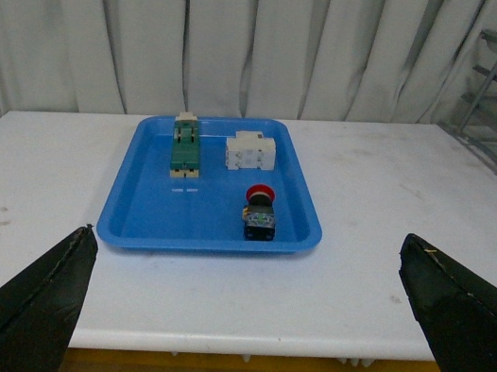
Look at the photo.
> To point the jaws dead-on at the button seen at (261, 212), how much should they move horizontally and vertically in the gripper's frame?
right 5.5 cm, down 22.4 cm
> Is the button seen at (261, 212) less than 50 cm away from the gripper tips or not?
yes
